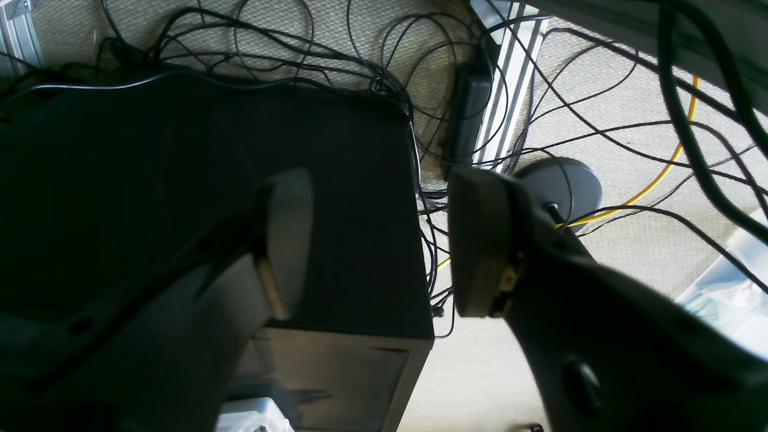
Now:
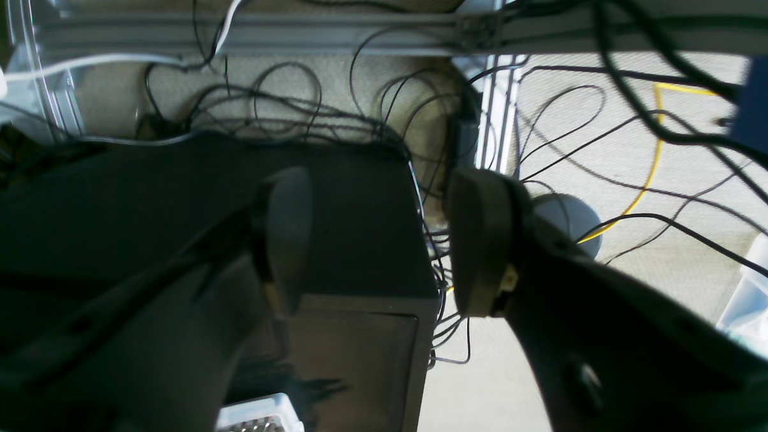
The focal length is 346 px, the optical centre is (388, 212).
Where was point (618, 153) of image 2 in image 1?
[636, 119]
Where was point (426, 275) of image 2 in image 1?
[422, 297]
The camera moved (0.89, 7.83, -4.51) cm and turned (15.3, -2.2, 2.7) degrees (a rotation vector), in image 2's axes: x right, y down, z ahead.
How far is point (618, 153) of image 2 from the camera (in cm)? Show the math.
Same point in image 1: (636, 119)
Lens distortion: small
Without the rotation = (636, 119) rotated by (-15.3, 2.2, -2.7) degrees = (644, 201)
Shift in y = 201 − 153 = 48 px
Pixels from centre = 201 − 212 = -11 px
Depth = (focal length × move down − pixels from centre × move ahead) ÷ shift = (346 × 7.83 − (-11) × (-4.51)) ÷ 48 = (2709.18 − 49.61) ÷ 48 = 2659.57 ÷ 48 = 55.4 cm
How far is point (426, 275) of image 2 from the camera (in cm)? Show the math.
Same point in image 1: (422, 297)
Lens distortion: small
Without the rotation = (422, 297) rotated by (-15.3, 2.2, -2.7) degrees = (447, 403)
Shift in y = 403 − 275 = 128 px
Pixels from centre = 403 − 212 = 191 px
Depth = (focal length × move down − pixels from centre × move ahead) ÷ shift = (346 × 7.83 − 191 × (-4.51)) ÷ 128 = (2709.18 − (-861.41)) ÷ 128 = 3570.59 ÷ 128 = 27.9 cm
